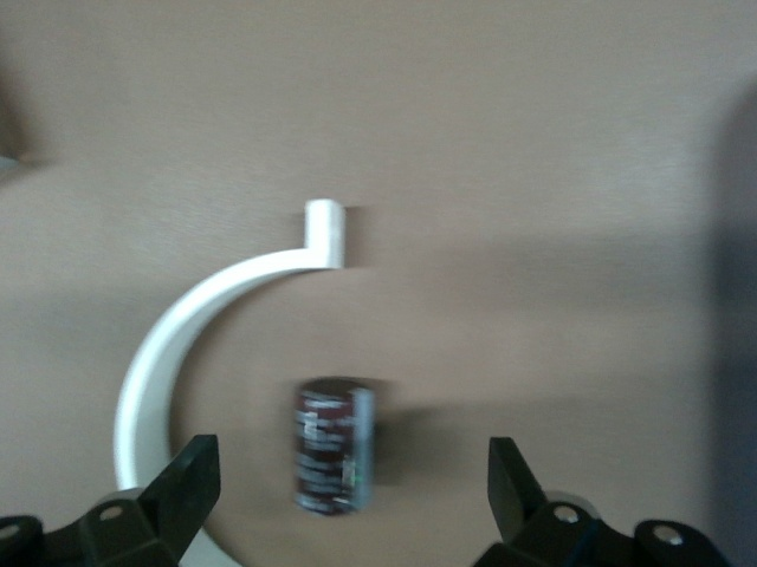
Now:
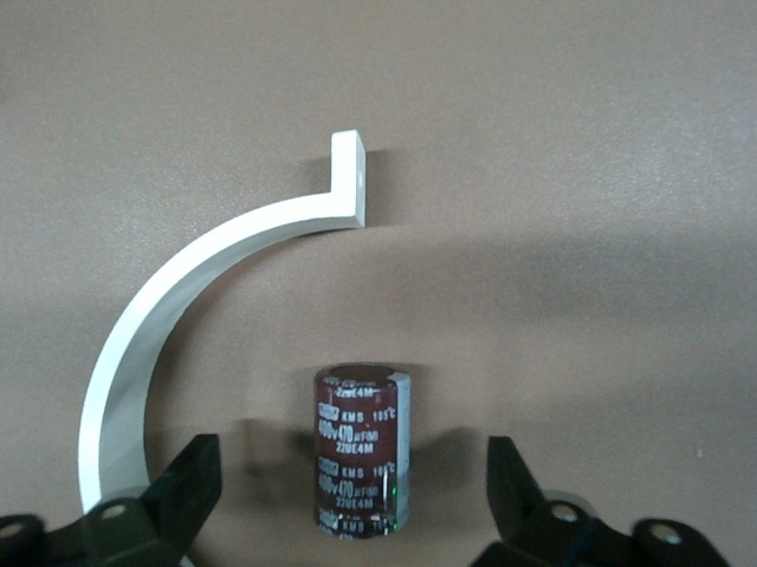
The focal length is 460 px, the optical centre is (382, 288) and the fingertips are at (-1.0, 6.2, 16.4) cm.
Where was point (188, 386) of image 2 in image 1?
[202, 390]
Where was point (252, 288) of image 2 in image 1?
[252, 315]
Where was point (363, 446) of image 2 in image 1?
[329, 445]
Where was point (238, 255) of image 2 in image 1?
[238, 292]
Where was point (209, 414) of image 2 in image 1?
[218, 412]
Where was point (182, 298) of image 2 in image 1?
[196, 323]
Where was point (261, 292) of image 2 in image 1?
[260, 318]
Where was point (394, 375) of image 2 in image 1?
[355, 390]
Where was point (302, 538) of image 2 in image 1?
[289, 512]
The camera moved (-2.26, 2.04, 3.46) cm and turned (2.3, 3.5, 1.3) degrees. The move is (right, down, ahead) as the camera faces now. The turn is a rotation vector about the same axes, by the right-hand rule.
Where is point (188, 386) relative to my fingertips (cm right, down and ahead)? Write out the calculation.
Match in image 1: (202, 390)
Lens distortion: small
Corrected for the turn = (202, 390) rotated by (-2.3, -3.5, -1.3) degrees = (169, 417)
Shift in y = 417 - 386 = 31 px
Pixels from centre = 417 - 288 = 129 px
Depth = (focal length × move down - pixels from centre × move ahead) / shift = (460 × 2.04 - 129 × 3.46) / 31 = (938.4 - 446.34) / 31 = 492.06 / 31 = 15.9 cm
Right of the camera = (x - centre x) × depth / focal length = (188 - 382) × 15.9 / 460 = -6.7 cm
Down from the camera = (y - centre y) × depth / focal length = (386 - 288) × 15.9 / 460 = 3.4 cm
Offset = (right, down, depth) - fingertips = (-6.7, 3.4, 15.9) - (-1.0, 6.2, 16.4) = (-5.7, -2.8, -0.5) cm
Between the fingers? no
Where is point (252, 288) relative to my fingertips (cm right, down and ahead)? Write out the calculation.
Match in image 1: (252, 315)
Lens distortion: small
Corrected for the turn = (252, 315) rotated by (-2.3, -3.5, -1.3) degrees = (221, 338)
Shift in y = 338 - 288 = 50 px
Pixels from centre = 338 - 288 = 50 px
Depth = (focal length × move down - pixels from centre × move ahead) / shift = (460 × 2.04 - 50 × 3.46) / 50 = (938.4 - 173) / 50 = 765.4 / 50 = 15.3 cm
Right of the camera = (x - centre x) × depth / focal length = (252 - 382) × 15.3 / 460 = -4.3 cm
Down from the camera = (y - centre y) × depth / focal length = (288 - 288) × 15.3 / 460 = 0.0 cm
Offset = (right, down, depth) - fingertips = (-4.3, 0.0, 15.3) - (-1.0, 6.2, 16.4) = (-3.3, -6.2, -1.1) cm
Between the fingers? no
